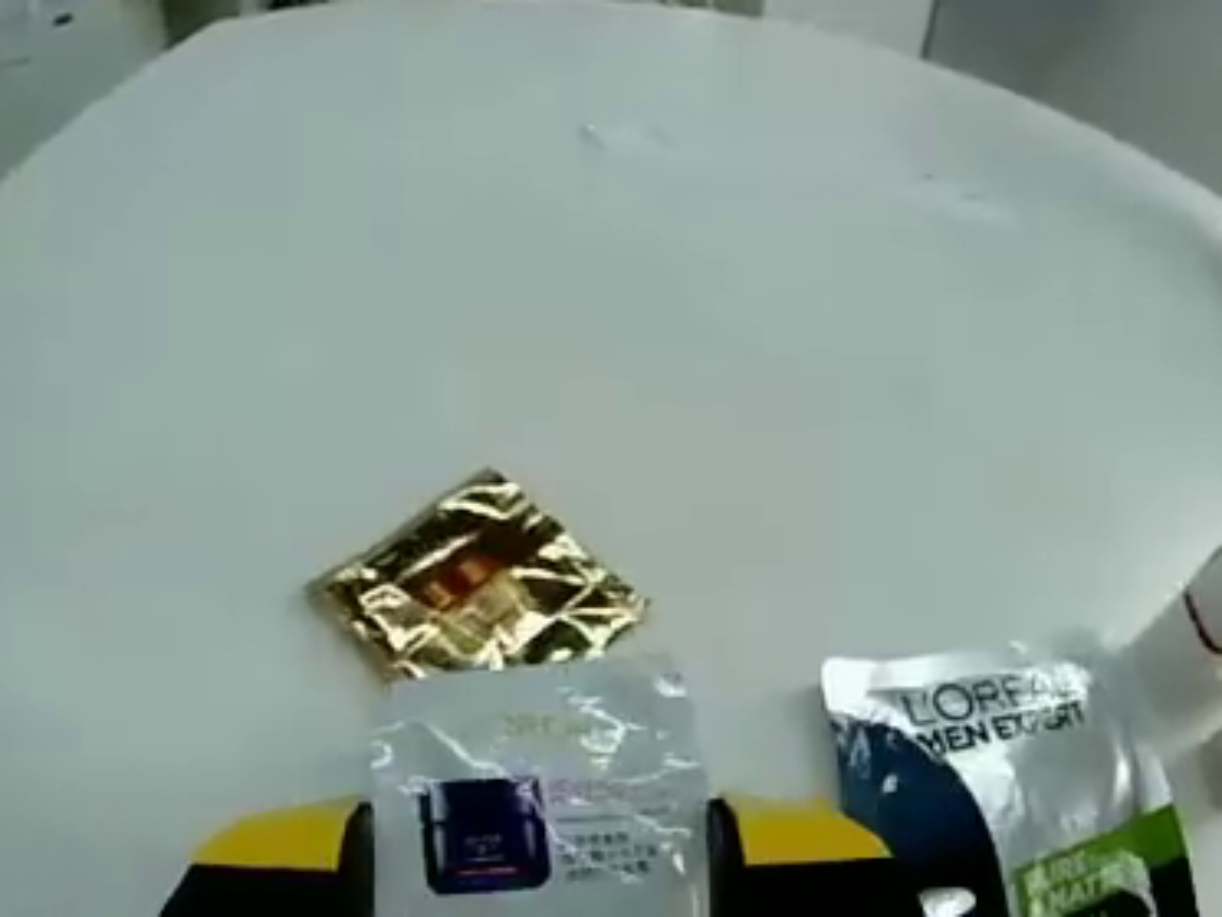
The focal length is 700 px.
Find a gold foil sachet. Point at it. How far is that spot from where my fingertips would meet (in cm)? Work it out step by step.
Where the fingertips would meet: pixel (505, 777), depth ≈ 12.4 cm
Gold foil sachet: pixel (484, 586), depth ≈ 17.7 cm
Ahead = object depth - fingertip depth = 17.7 - 12.4 = 5.3 cm
Right of the fingertips ≈ -0.6 cm
Down from the fingertips ≈ -3.1 cm
Total distance = √(ahead² + right² + down²) = √(5.3² + (-0.6)² + (-3.1)²) = 6.2 cm
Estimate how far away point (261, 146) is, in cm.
36.9
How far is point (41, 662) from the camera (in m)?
0.157
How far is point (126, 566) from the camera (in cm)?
17.8
